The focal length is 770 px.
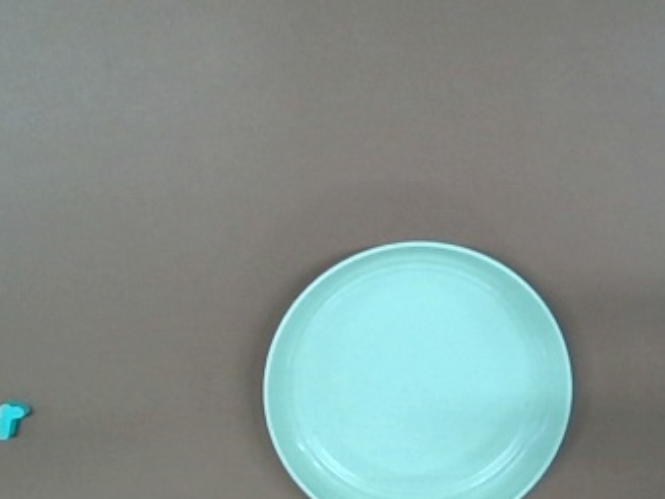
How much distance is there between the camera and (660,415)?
49.4 centimetres

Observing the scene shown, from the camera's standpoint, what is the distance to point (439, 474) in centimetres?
50.4

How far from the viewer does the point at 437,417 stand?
0.50 metres

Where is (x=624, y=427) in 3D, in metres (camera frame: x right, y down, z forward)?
(0.200, 0.121, 0.497)

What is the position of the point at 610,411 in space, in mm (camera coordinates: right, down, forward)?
(189, 110, 497)

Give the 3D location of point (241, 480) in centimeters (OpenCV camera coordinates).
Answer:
(-6.2, 15.8, 51.9)

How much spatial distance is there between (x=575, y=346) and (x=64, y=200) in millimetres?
343

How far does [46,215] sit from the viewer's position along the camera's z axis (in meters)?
0.51

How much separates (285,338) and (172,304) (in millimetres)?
79

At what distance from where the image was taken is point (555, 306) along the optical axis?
0.49 metres

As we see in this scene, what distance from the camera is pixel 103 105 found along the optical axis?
495 mm

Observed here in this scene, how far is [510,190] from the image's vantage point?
1.593ft

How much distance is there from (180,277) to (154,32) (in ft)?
0.49

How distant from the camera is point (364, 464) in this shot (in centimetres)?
50.5

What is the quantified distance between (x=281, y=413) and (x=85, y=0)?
27.9 cm

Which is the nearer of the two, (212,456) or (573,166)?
(573,166)

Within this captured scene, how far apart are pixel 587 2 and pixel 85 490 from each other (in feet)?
1.50

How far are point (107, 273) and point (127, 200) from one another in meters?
0.05

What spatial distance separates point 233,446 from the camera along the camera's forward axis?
1.694 ft

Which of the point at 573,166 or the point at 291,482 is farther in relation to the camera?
the point at 291,482
